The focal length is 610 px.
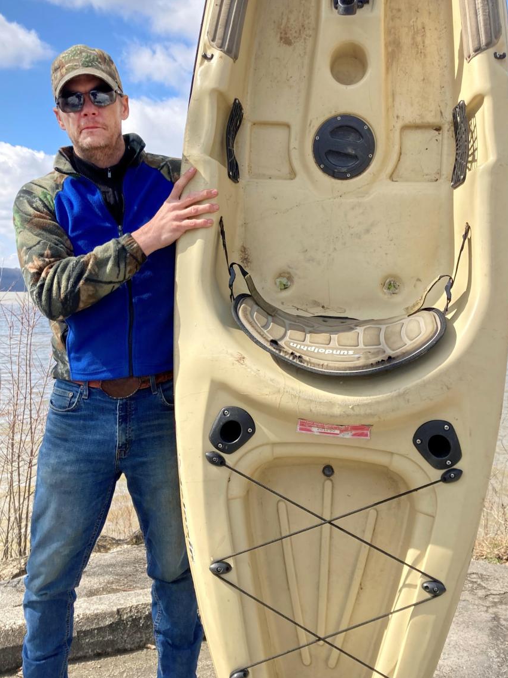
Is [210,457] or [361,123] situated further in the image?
[361,123]

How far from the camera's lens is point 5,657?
2055 millimetres

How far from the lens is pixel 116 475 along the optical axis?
1.63 meters

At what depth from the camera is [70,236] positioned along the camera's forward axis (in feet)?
5.24

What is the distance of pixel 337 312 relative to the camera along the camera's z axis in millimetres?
1953

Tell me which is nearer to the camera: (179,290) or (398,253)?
(179,290)

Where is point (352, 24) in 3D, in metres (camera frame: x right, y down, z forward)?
(0.33, -1.05, 2.04)

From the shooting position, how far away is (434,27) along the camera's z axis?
201 centimetres

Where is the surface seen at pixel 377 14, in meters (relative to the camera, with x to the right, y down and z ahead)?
(0.41, -1.08, 2.04)

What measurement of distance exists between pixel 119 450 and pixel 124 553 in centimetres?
146

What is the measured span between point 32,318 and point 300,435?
2542 mm

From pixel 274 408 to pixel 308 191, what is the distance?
81cm

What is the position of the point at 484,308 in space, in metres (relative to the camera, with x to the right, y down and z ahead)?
(0.59, -0.08, 1.58)

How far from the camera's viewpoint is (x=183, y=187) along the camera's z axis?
1.71 m

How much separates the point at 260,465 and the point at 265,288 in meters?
0.61

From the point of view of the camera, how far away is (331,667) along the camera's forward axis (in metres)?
1.65

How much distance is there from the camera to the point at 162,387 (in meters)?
1.65

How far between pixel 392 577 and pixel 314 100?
1.50 meters

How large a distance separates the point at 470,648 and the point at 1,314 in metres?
2.93

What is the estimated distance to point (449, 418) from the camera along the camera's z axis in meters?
1.53

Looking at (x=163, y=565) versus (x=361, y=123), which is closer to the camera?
(x=163, y=565)
